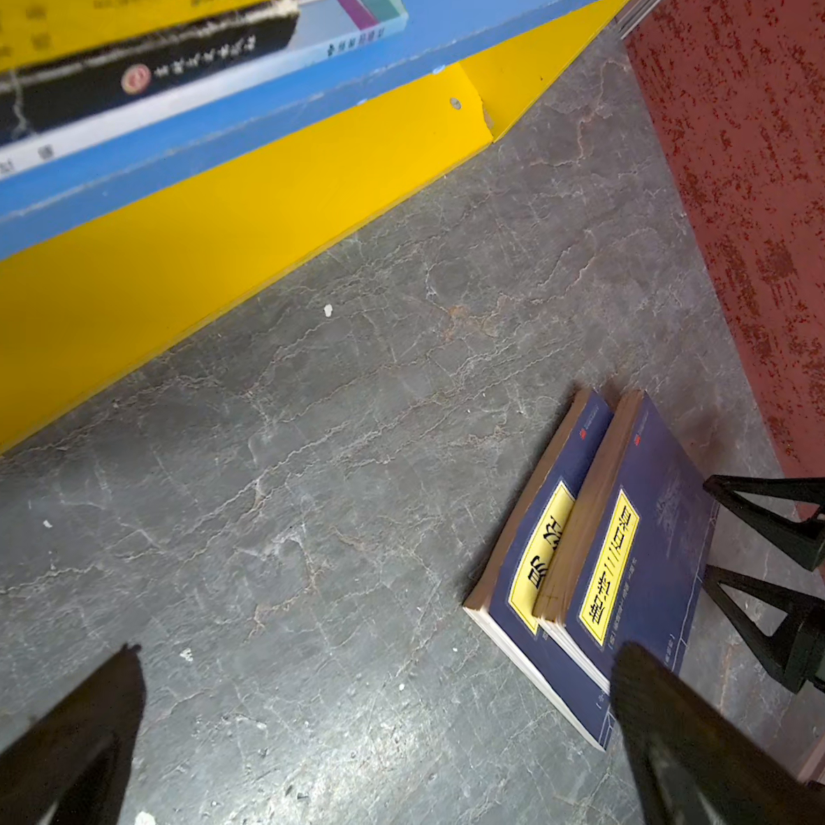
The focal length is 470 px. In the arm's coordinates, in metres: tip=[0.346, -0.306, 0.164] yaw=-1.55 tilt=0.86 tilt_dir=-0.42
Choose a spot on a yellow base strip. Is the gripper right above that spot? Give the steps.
Yellow base strip: at (77, 314)
Going straight down, the gripper lands at: (229, 607)
Offset right in the picture ≈ -0.079 m
Offset up in the picture ≈ 0.119 m
Picture right, in the arm's axes = (cos(yaw), sin(yaw)) = (cos(-1.55), sin(-1.55)) = (0.021, -1.000)
Picture up, in the arm's axes = (-sin(yaw), cos(yaw)) = (1.000, 0.021)
Move = offset right * picture right + offset up * picture up = -0.079 * (0.021, -1.000) + 0.119 * (1.000, 0.021) = (0.117, 0.081) m
Goal = tip + move = (0.346, -0.306) + (0.117, 0.081) = (0.463, -0.225) m
Length of the move = sqrt(0.117^2 + 0.081^2) = 0.142 m
Lined up (within 0.02 m)? 0.142 >= 0.02, so no
